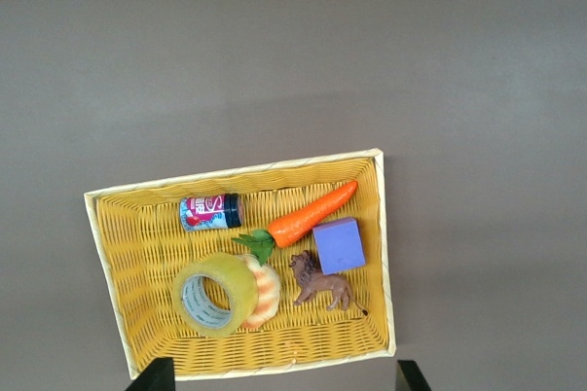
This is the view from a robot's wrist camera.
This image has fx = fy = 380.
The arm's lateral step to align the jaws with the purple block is 47 millimetres to the right.
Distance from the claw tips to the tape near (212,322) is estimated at 401 millimetres.
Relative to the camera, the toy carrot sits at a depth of 522 millimetres.
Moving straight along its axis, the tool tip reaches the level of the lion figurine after 379 millimetres.
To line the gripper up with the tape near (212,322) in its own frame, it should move 130 millimetres to the left and 112 millimetres down.
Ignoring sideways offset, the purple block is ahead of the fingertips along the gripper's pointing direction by 344 millimetres.
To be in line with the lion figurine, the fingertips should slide 9 millimetres to the right.
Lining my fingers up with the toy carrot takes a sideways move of 21 millimetres to the left.
